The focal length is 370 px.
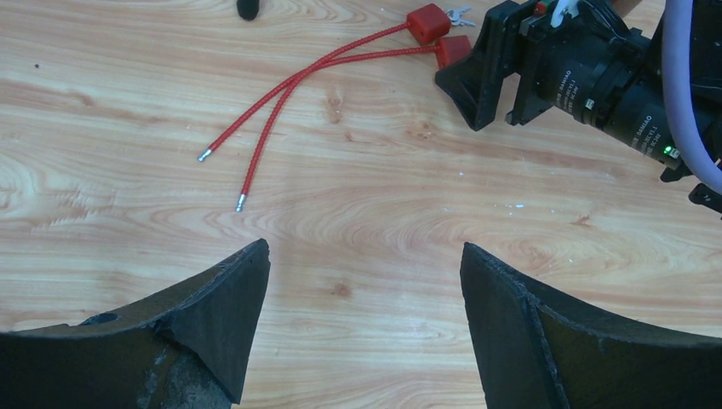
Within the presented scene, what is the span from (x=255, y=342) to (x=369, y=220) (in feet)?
0.476

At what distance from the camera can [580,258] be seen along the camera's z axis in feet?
1.248

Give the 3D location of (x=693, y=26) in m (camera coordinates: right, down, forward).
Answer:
(0.155, -0.086, 0.174)

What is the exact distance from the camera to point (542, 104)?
11.56 inches

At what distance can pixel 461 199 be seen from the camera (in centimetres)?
36.3

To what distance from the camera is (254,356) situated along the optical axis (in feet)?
1.016

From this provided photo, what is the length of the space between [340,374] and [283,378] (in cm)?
4.8

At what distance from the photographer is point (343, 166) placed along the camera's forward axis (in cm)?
34.4

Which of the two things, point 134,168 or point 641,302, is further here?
point 641,302

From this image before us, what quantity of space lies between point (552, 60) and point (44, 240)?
40.8 cm

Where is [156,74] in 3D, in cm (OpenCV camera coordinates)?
(-18.6, -11.7, 32.1)

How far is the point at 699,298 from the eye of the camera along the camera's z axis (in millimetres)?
403

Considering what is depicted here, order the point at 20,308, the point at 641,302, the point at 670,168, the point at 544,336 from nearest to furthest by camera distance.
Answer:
the point at 544,336 → the point at 670,168 → the point at 20,308 → the point at 641,302

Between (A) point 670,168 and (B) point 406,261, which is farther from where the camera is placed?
(B) point 406,261

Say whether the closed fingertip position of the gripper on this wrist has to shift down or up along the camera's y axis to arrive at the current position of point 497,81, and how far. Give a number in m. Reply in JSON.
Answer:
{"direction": "up", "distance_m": 0.114}

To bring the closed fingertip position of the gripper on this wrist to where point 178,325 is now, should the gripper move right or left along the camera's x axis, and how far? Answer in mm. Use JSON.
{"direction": "left", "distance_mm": 39}

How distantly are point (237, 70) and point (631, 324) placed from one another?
1.136 feet

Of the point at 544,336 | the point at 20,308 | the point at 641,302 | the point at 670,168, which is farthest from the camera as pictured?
the point at 641,302

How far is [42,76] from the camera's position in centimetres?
30.3

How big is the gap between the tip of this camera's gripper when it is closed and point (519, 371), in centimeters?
7.4

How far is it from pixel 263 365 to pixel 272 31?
0.303 m

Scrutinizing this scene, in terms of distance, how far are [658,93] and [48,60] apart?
17.90 inches

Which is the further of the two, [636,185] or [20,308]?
[636,185]

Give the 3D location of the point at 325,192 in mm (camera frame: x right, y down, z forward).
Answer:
(-39, -14, 338)

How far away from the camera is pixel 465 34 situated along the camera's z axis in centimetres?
38.5

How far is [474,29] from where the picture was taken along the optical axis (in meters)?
0.388

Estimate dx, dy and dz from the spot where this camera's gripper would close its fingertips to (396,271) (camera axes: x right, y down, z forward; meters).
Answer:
(0.028, 0.041, 0.192)
